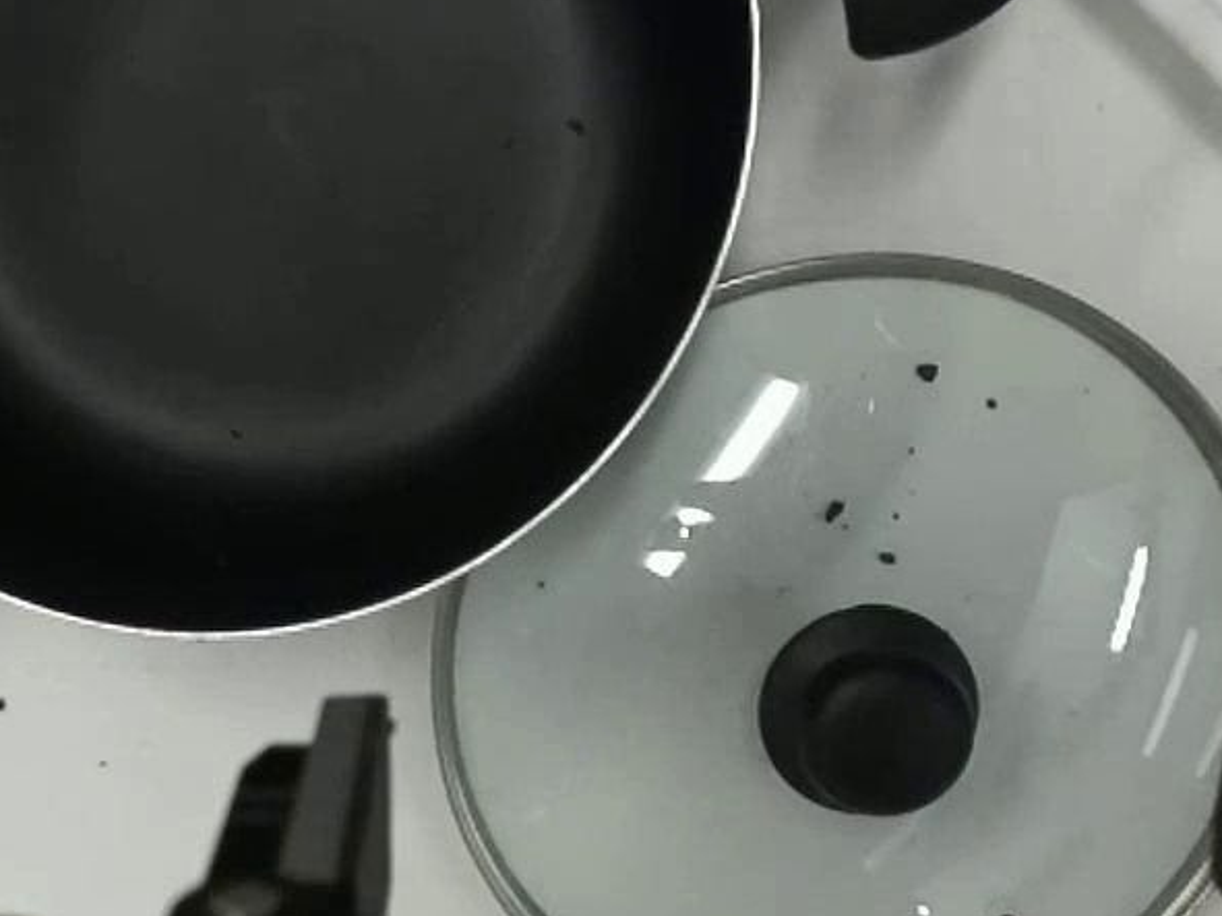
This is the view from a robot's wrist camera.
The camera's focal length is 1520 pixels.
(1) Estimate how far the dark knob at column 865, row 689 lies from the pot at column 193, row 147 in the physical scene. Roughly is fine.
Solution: around 25 cm
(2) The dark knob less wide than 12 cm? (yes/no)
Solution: yes
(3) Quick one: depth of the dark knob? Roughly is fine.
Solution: around 44 cm
